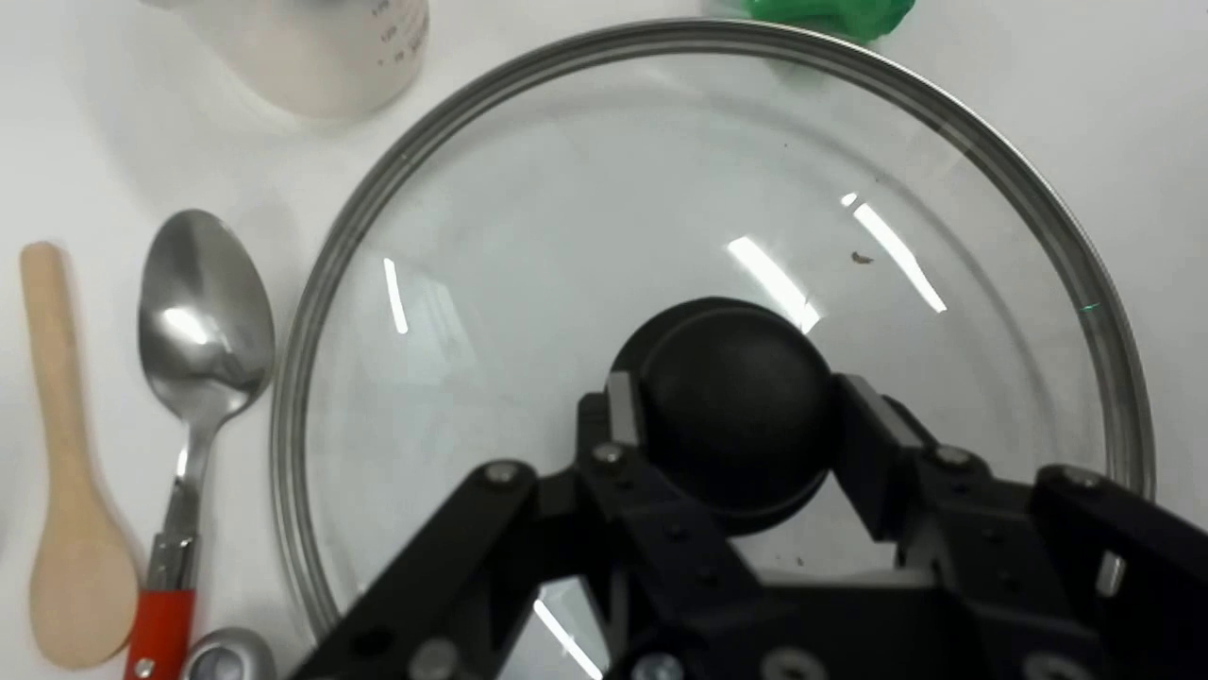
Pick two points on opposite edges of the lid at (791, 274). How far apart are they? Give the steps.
Real size ≈ 23.7 cm
Endpoints: (285, 362), (1076, 226)
Apparent size = √((1076 - 285)² + (362 - 226)²) = 803 px
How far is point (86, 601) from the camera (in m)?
0.204
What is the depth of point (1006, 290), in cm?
22.8
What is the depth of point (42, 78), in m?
0.249
